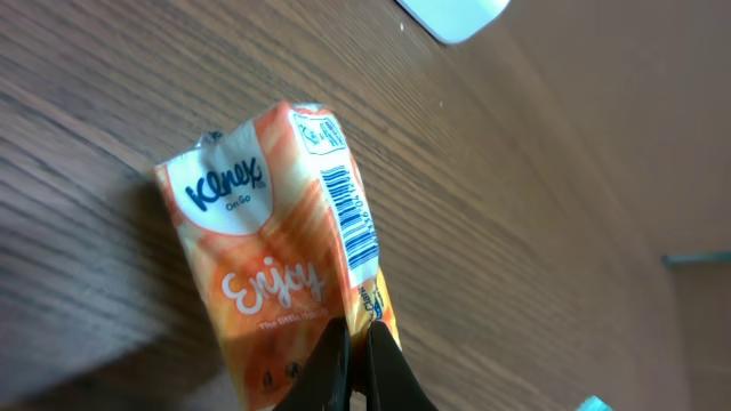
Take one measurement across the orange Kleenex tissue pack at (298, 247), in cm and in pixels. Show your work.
Physical size ≈ 5.0 cm
Endpoints: (198, 286), (372, 220)
Size in the image = √((372 − 198)² + (286 − 220)²) = 186 px
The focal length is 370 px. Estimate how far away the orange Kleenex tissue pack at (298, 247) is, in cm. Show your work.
Depth = focal length × physical size ÷ size in the image = 370 × 5.0 ÷ 186 = 9.9 cm
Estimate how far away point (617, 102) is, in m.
0.482
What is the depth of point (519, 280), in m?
0.317
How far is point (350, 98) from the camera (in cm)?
22.3
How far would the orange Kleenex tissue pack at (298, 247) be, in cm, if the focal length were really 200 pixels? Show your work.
Depth = focal length × physical size ÷ size in the image = 200 × 5.0 ÷ 186 = 5.4 cm
